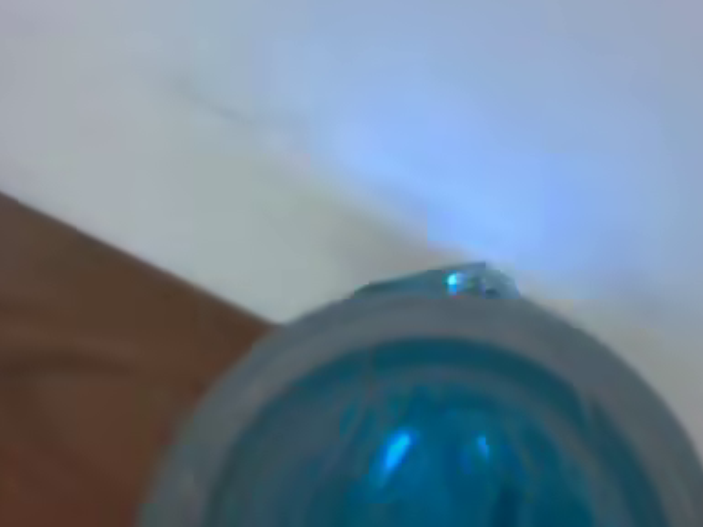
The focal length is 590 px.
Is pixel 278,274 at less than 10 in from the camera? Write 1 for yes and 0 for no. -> 0
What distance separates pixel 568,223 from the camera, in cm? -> Approx. 28.1 cm.
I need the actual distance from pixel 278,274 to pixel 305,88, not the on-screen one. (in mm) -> Approx. 127 mm.
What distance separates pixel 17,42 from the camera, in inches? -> Approx. 13.6 in.
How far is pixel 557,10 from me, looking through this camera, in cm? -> Approx. 23.1 cm.
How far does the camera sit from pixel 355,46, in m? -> Approx. 0.271 m.
